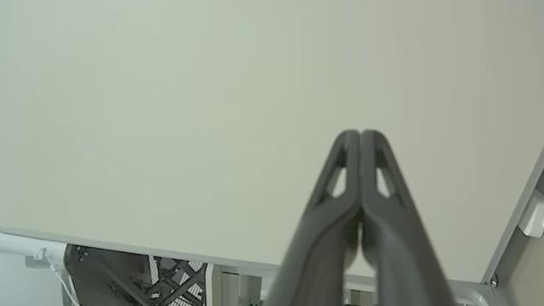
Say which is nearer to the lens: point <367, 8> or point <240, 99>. point <367, 8>
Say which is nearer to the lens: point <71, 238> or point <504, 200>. point <504, 200>
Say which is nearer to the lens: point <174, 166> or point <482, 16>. point <482, 16>
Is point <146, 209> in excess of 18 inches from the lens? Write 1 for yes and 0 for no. 1
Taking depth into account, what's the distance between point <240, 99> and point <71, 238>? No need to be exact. roughly 22 inches
